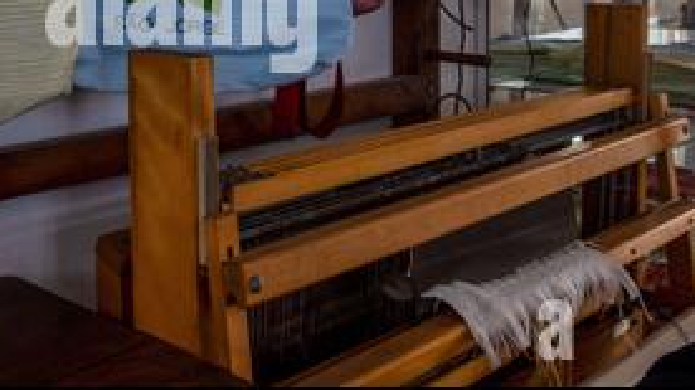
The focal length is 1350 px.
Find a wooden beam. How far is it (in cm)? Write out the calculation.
Position in the image: (434, 215)
Opposite edges: (227, 285), (686, 124)
Span in the image = sqrt((686 - 227)**2 + (285 - 124)**2) = 486 px
Actual span ~ 55.7 cm
Depth = focal length * actual span / span in the image = 1350 * 55.7 / 486 = 154.7 cm
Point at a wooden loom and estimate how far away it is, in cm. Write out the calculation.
Position in the image: (250, 278)
Opposite edges: (104, 257), (683, 137)
Span in the image = sqrt((683 - 104)**2 + (257 - 137)**2) = 591 px
Actual span ~ 65.5 cm
Depth = focal length * actual span / span in the image = 1350 * 65.5 / 591 = 149.6 cm
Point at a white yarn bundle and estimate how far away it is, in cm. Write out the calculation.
Position in the image: (535, 290)
Opposite edges: (462, 318), (625, 270)
Span in the image = sqrt((625 - 462)**2 + (318 - 270)**2) = 170 px
Actual span ~ 21.2 cm
Depth = focal length * actual span / span in the image = 1350 * 21.2 / 170 = 168.4 cm
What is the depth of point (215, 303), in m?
1.40
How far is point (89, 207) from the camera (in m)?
1.93
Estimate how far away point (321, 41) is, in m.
1.76
